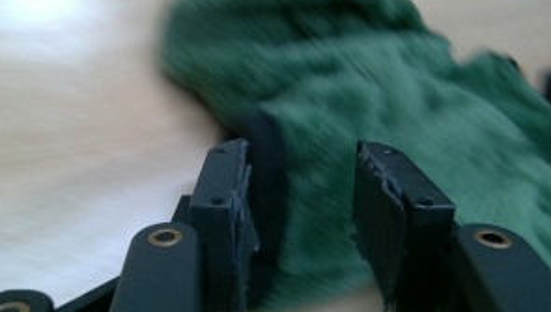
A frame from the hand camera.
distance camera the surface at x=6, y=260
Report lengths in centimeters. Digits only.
9.9
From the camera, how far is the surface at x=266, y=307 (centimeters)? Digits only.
11.1
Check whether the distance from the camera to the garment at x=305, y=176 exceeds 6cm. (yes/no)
Yes
